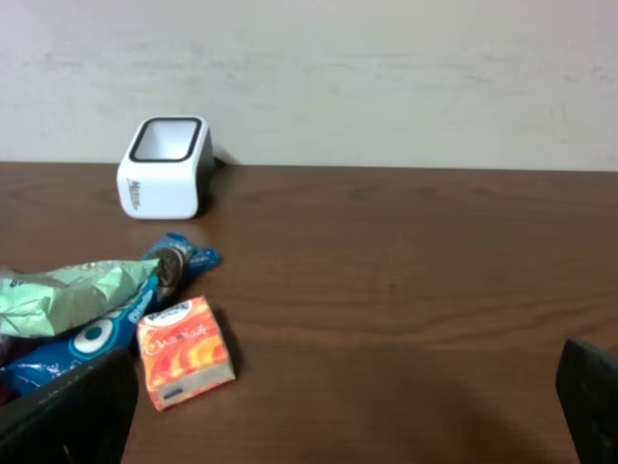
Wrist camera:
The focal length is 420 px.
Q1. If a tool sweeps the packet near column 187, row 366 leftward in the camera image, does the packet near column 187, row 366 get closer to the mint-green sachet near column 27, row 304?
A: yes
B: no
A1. A

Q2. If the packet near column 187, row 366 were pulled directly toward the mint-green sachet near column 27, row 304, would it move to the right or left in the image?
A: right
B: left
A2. B

